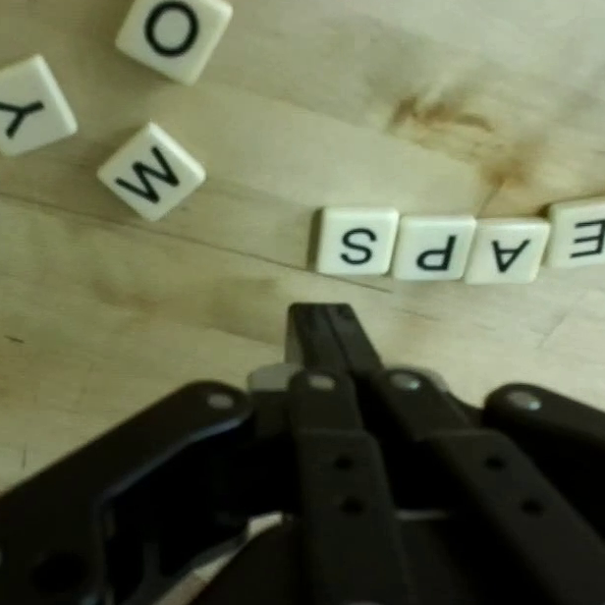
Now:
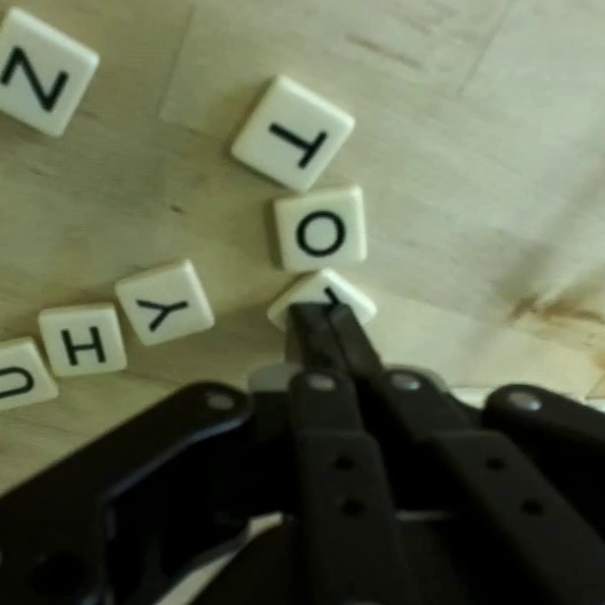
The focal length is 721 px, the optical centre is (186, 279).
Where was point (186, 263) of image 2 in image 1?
[36, 59]
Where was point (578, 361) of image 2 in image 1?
[465, 175]
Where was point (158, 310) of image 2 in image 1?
[13, 113]
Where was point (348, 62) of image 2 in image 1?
out of view
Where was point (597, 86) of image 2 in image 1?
out of view
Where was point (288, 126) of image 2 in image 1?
out of view
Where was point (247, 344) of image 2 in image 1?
[111, 154]
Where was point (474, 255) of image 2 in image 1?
[346, 48]
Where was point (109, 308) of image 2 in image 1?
out of view
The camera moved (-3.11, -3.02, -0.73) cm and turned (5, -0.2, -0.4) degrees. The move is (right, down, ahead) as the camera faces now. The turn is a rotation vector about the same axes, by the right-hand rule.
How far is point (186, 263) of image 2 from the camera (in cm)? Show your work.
Match in image 1: (36, 59)
Lens distortion: small
With the camera's turn undone = (36, 59) rotated by (-5, 0.2, 0.4) degrees = (43, 125)
Parallax in x = 43 - 186 = -143 px
Pixels from centre = 43 - 186 = -143 px
Depth = (focal length * move right - pixels from centre * move ahead) / parallax = (721 * (-3.11) - (-143) * (-0.73)) / (-143) = (-2242.31 - 104.39) / (-143) = -2346.7 / (-143) = 16.4 cm
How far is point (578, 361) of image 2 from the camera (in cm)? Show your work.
Match in image 1: (465, 175)
Lens distortion: small
With the camera's turn undone = (465, 175) rotated by (-5, 0.2, 0.4) degrees = (466, 240)
Parallax in y = 240 - 361 = -121 px
Pixels from centre = 240 - 279 = -39 px
Depth = (focal length * move down - pixels from centre * move ahead) / parallax = (721 * (-3.02) - (-39) * (-0.73)) / (-121) = (-2177.42 - 28.47) / (-121) = -2205.89 / (-121) = 18.2 cm
